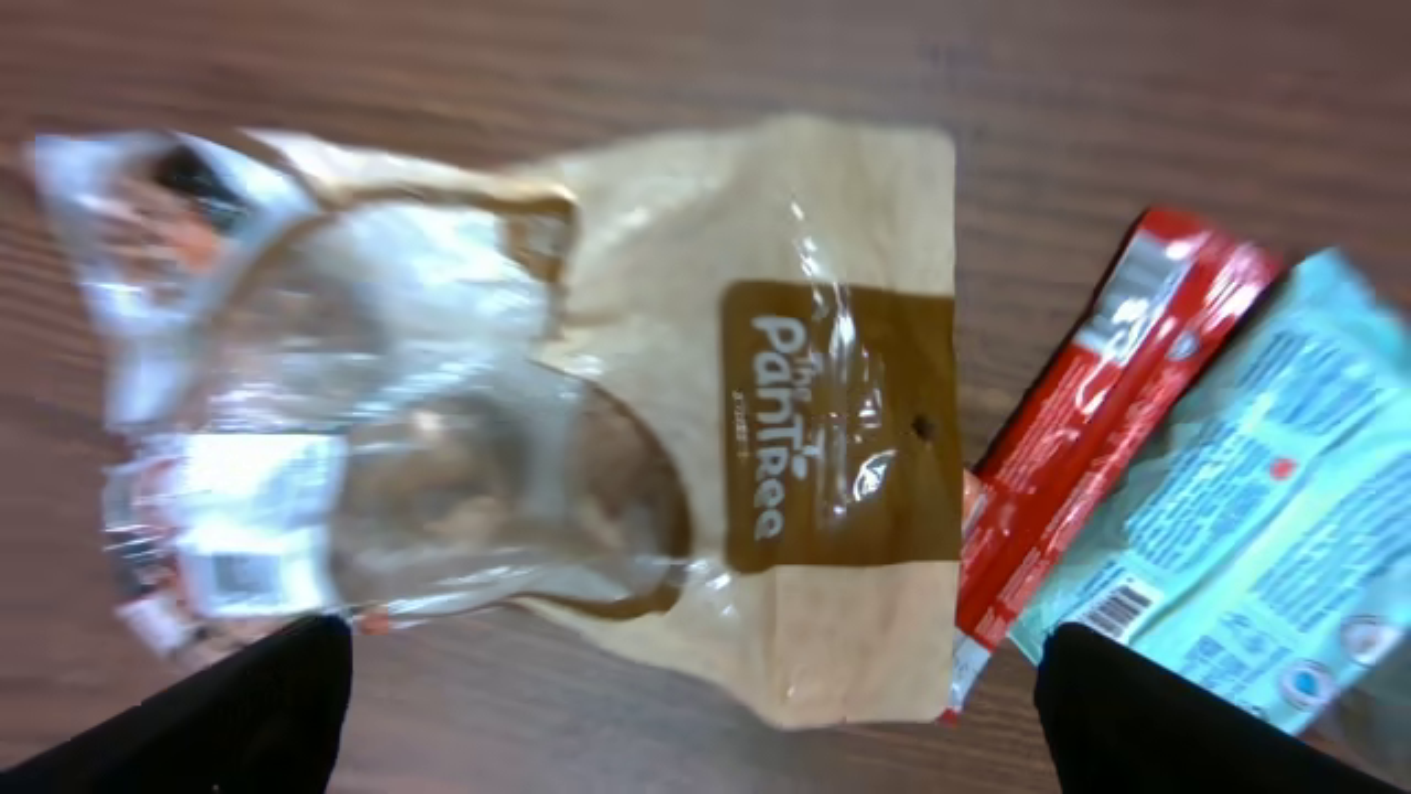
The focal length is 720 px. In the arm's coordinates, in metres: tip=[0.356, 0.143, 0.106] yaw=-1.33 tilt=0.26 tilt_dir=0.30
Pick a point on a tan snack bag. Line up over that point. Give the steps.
Tan snack bag: at (664, 420)
Spot straight below the gripper: (705, 487)
Error right in the image ~ -0.011 m
Error up in the image ~ 0.015 m
Image right, in the arm's axes = (cos(yaw), sin(yaw)) = (cos(-1.33), sin(-1.33)) = (0.238, -0.971)
Image up, in the arm's axes = (-sin(yaw), cos(yaw)) = (0.971, 0.238)
Move = error right * image right + error up * image up = -0.011 * (0.238, -0.971) + 0.015 * (0.971, 0.238) = (0.012, 0.014) m
New position = tip + move = (0.356, 0.143) + (0.012, 0.014) = (0.368, 0.157) m
Distance to move = sqrt(0.012**2 + 0.014**2) = 0.018 m
Lined up already (within 0.02 m)? 0.018 < 0.02, so yes
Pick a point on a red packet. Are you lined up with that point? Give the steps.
Red packet: at (1092, 420)
Spot straight below the gripper: (705, 487)
Error right in the image ~ 0.102 m
Error up in the image ~ 0.012 m
Image right, in the arm's axes = (cos(yaw), sin(yaw)) = (cos(-1.33), sin(-1.33)) = (0.238, -0.971)
Image up, in the arm's axes = (-sin(yaw), cos(yaw)) = (0.971, 0.238)
Move = error right * image right + error up * image up = 0.102 * (0.238, -0.971) + 0.012 * (0.971, 0.238) = (0.036, -0.096) m
New position = tip + move = (0.356, 0.143) + (0.036, -0.096) = (0.392, 0.047) m
Distance to move = sqrt(0.036**2 + (-0.096)**2) = 0.103 m
Lined up (within 0.02 m)? 0.103 >= 0.02, so no
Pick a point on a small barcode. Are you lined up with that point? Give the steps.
Small barcode: at (1103, 607)
Spot straight below the gripper: (705, 487)
Error right in the image ~ 0.108 m
Error up in the image ~ -0.039 m
Image right, in the arm's axes = (cos(yaw), sin(yaw)) = (cos(-1.33), sin(-1.33)) = (0.238, -0.971)
Image up, in the arm's axes = (-sin(yaw), cos(yaw)) = (0.971, 0.238)
Move = error right * image right + error up * image up = 0.108 * (0.238, -0.971) + (-0.039) * (0.971, 0.238) = (-0.012, -0.114) m
New position = tip + move = (0.356, 0.143) + (-0.012, -0.114) = (0.344, 0.029) m
Distance to move = sqrt((-0.012)**2 + (-0.114)**2) = 0.115 m
Lined up (within 0.02 m)? 0.115 >= 0.02, so no
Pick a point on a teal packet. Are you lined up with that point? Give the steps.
Teal packet: at (1259, 508)
Spot straight below the gripper: (705, 487)
Error right in the image ~ 0.141 m
Error up in the image ~ -0.008 m
Image right, in the arm's axes = (cos(yaw), sin(yaw)) = (cos(-1.33), sin(-1.33)) = (0.238, -0.971)
Image up, in the arm's axes = (-sin(yaw), cos(yaw)) = (0.971, 0.238)
Move = error right * image right + error up * image up = 0.141 * (0.238, -0.971) + (-0.008) * (0.971, 0.238) = (0.026, -0.139) m
New position = tip + move = (0.356, 0.143) + (0.026, -0.139) = (0.382, 0.004) m
Distance to move = sqrt(0.026**2 + (-0.139)**2) = 0.141 m
Lined up (within 0.02 m)? 0.141 >= 0.02, so no
